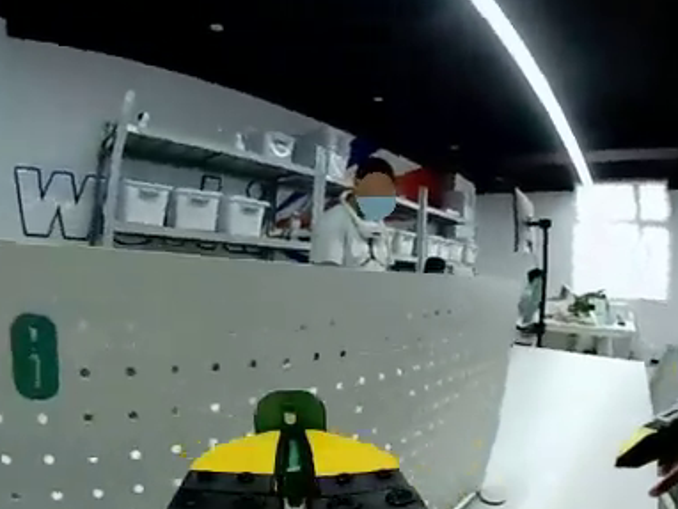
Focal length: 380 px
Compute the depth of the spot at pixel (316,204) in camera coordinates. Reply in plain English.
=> Measured from the camera, the spot at pixel (316,204) is 2.8 metres away.
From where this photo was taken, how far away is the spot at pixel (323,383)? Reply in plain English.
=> Along the camera's viewing axis, the spot at pixel (323,383) is 0.3 metres out.
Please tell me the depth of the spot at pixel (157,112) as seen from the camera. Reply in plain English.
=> As far as I can tell, the spot at pixel (157,112) is 2.5 metres from the camera.
